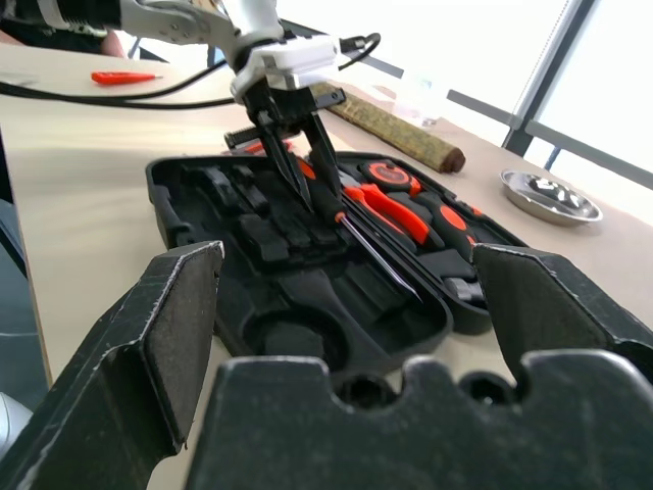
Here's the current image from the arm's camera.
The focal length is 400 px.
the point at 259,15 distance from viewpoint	0.303 meters.
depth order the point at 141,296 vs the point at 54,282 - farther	The point at 54,282.
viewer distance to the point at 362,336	0.225 meters.
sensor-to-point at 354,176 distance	0.419 meters.
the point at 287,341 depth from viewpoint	0.218 meters.
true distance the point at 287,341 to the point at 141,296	0.158 meters.
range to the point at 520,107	0.948 meters.
